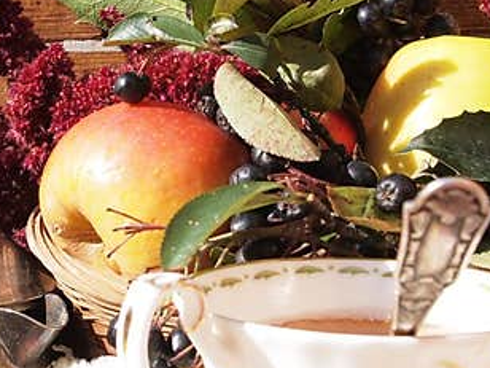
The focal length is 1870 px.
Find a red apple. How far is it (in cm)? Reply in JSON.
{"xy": [132, 179], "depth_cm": 58.5}
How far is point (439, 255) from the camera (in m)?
0.42
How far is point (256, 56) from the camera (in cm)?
59.2
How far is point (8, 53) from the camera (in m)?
0.67
